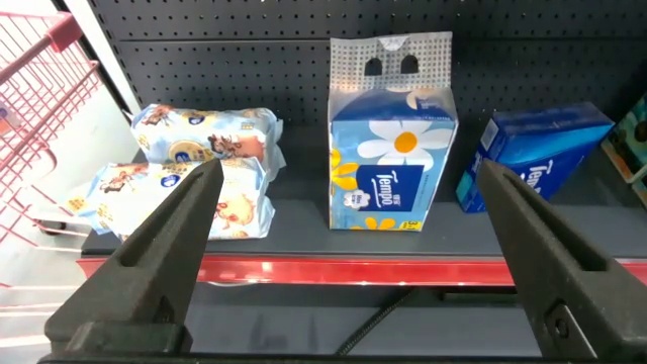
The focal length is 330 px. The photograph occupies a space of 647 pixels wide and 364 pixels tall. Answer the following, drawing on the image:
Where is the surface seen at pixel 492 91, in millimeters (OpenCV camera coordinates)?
(304, -162, 589)

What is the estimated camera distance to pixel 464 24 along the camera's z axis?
51.0cm

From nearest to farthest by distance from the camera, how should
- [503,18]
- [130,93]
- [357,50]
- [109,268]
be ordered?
1. [109,268]
2. [357,50]
3. [503,18]
4. [130,93]

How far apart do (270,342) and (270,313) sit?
6.3 centimetres

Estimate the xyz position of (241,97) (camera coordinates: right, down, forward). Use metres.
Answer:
(-0.149, -0.156, 0.608)

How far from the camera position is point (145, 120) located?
50.1cm

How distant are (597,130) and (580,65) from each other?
20.4 cm

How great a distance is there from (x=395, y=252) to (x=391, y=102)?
217 mm

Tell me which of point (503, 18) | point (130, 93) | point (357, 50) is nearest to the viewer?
point (357, 50)

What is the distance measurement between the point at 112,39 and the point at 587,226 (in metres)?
0.81

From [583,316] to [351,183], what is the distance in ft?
1.10

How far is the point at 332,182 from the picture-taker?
0.41 meters

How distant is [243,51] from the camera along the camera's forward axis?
547 millimetres

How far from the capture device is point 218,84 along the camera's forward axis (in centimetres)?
59.2

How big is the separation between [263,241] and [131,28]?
0.40 meters

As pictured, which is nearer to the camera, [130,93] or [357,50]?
[357,50]

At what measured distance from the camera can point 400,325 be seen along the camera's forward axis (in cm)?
76.9

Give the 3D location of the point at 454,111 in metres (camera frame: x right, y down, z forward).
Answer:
(0.139, -0.075, 0.350)

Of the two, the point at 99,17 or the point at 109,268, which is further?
the point at 99,17

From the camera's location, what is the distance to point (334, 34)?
0.53m

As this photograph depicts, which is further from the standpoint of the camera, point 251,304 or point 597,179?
point 251,304

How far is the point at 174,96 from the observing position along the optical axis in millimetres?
611

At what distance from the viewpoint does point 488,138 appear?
1.422 feet
